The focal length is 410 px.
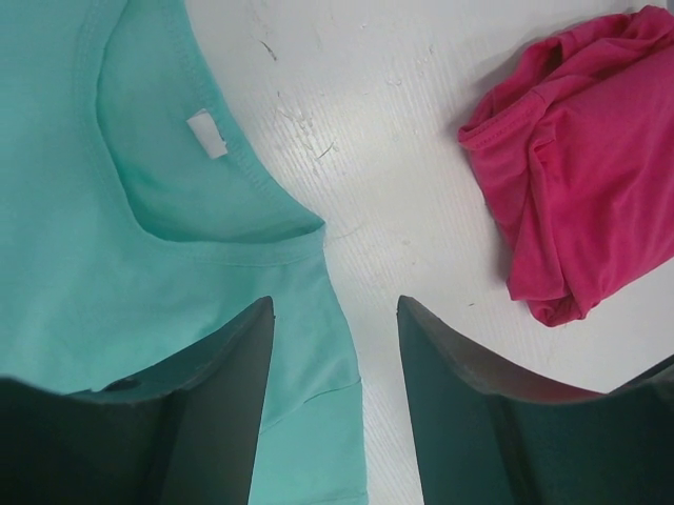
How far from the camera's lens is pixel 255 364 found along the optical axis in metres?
0.114

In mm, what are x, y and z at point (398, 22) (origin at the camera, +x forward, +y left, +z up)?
(257, -38, 148)

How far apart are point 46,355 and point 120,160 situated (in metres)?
0.135

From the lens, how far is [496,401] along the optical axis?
6.2cm

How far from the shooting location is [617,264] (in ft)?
0.963

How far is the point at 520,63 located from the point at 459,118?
51 mm

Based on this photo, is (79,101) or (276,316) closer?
(79,101)

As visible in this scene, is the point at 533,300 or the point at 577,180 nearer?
the point at 577,180

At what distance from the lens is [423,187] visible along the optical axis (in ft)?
0.971

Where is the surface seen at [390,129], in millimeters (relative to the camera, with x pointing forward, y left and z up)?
(276, -35, 86)

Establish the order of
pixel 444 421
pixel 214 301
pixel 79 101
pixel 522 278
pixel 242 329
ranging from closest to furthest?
pixel 444 421 → pixel 242 329 → pixel 79 101 → pixel 214 301 → pixel 522 278

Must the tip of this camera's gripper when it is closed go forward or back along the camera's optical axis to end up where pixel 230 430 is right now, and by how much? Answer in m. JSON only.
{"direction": "back", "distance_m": 0.060}

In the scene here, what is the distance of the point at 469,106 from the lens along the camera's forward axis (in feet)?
0.938

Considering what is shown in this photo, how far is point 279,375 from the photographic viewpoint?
30.5 centimetres

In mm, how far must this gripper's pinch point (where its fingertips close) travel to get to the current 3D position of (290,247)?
134

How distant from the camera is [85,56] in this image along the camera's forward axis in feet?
0.718

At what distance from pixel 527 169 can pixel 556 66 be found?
7.9 cm

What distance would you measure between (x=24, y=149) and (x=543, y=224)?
320mm

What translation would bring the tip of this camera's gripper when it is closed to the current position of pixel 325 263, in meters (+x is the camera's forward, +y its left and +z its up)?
(0.142, 0.007, 0.014)

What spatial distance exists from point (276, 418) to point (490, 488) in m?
0.274

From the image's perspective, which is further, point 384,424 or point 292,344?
point 384,424

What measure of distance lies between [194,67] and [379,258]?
17.2cm

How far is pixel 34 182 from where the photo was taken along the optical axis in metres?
0.230

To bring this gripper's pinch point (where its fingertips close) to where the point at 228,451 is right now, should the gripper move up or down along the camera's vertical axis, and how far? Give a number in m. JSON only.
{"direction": "down", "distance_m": 0.024}

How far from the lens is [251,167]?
259 mm

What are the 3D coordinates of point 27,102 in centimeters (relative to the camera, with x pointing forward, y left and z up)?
(21.8, 16.7, 8.4)

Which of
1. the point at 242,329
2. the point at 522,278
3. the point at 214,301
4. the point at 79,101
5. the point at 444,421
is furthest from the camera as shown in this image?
the point at 522,278
